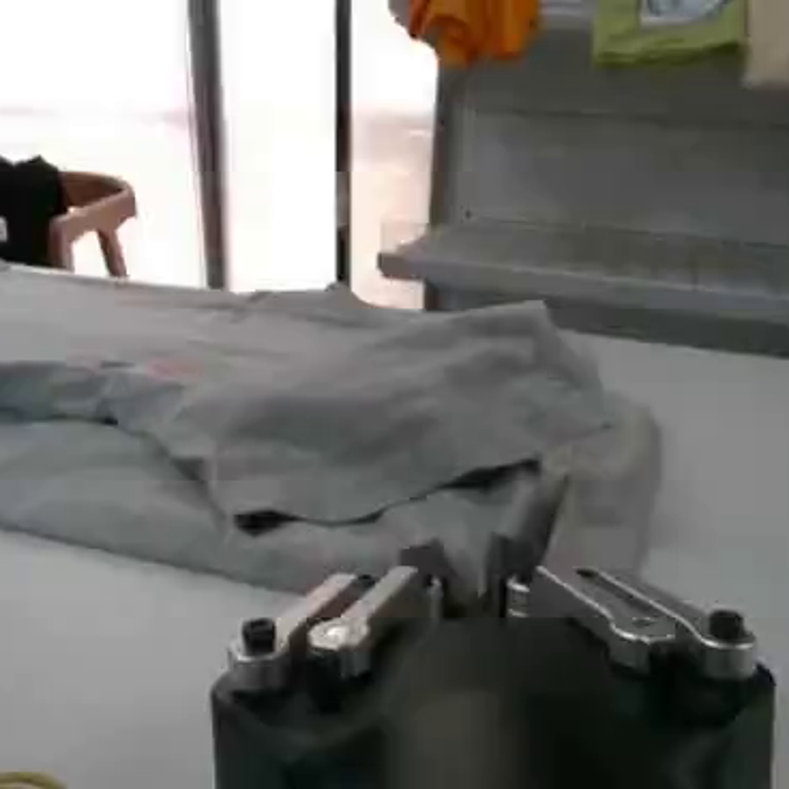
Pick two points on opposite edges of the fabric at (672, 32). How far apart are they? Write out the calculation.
Real span ≈ 18.6 cm
Opposite edges: (594, 32), (745, 32)
Span in the image = 745 - 594 = 151 px
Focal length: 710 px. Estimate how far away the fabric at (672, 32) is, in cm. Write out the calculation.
Depth = focal length · real span / span in the image = 710 · 18.6 / 151 = 87.5 cm
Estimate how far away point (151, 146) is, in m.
1.854
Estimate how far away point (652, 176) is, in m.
1.319
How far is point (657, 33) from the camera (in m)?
0.908
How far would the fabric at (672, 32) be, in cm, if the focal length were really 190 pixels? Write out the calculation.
Depth = focal length · real span / span in the image = 190 · 18.6 / 151 = 23.4 cm
